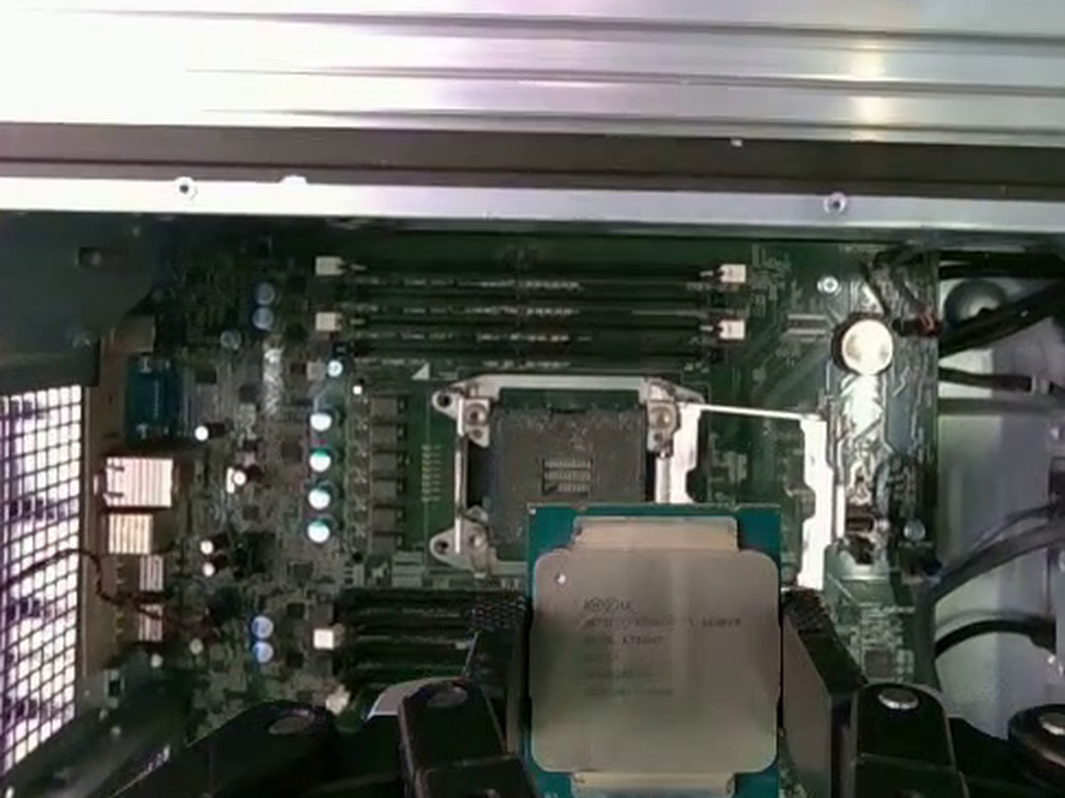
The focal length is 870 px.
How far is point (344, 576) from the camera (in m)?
0.33
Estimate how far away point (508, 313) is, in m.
0.33
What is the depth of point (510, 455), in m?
0.33
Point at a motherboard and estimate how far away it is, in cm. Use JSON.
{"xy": [366, 396], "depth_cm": 32.9}
